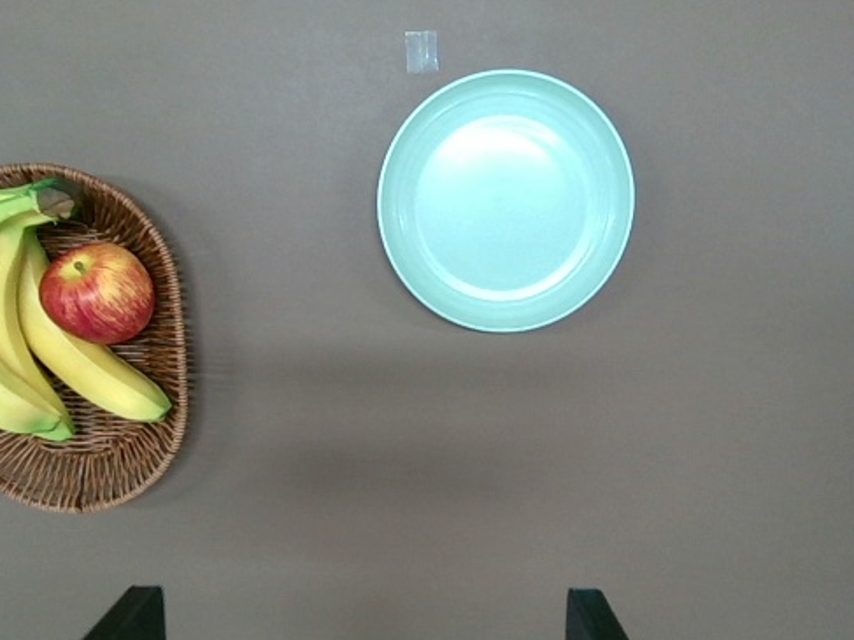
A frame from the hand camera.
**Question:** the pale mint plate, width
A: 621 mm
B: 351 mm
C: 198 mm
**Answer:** C

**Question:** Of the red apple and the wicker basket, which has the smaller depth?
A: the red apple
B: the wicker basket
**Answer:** A

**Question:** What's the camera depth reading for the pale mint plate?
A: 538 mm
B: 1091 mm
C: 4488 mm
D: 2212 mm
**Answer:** A

